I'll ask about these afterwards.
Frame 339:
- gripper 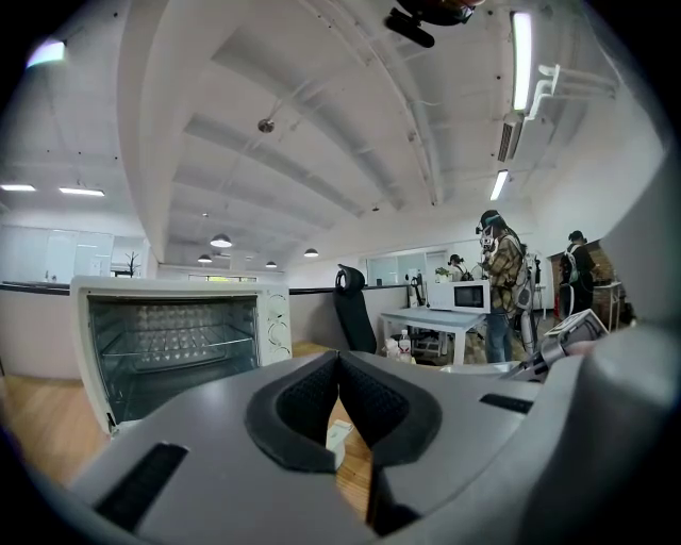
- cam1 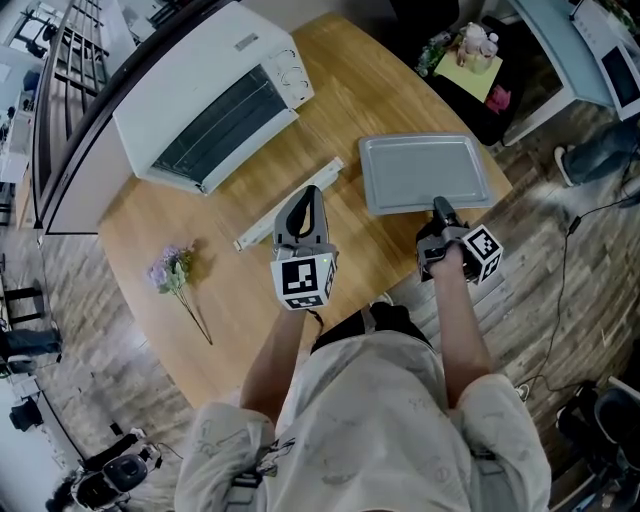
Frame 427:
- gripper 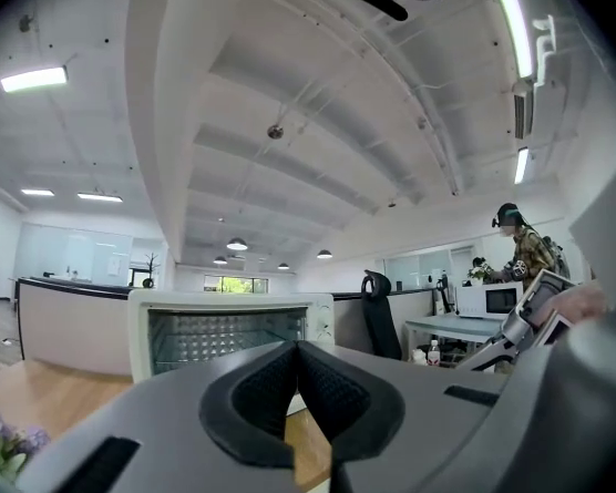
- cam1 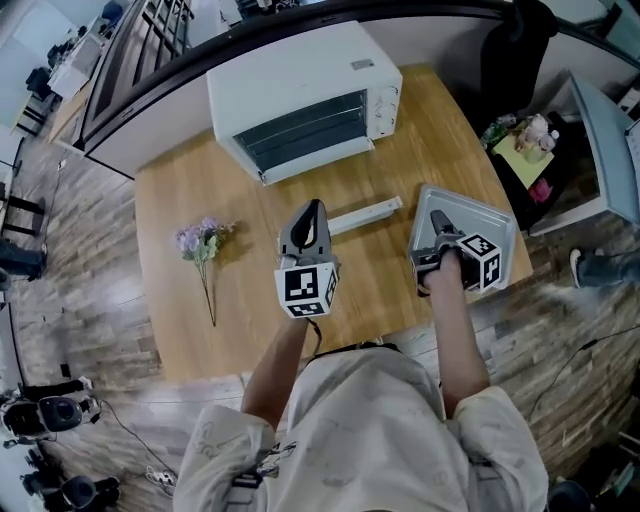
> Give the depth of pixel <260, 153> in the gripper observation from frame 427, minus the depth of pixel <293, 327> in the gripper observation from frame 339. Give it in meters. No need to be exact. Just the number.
2.4
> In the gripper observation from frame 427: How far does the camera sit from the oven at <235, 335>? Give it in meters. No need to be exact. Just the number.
0.5
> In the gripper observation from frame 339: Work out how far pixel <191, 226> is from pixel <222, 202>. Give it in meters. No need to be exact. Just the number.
1.7
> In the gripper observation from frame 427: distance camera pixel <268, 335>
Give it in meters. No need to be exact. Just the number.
0.5
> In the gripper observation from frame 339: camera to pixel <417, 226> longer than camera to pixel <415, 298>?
Yes.
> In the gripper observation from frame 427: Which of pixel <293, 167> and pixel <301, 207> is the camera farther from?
pixel <301, 207>
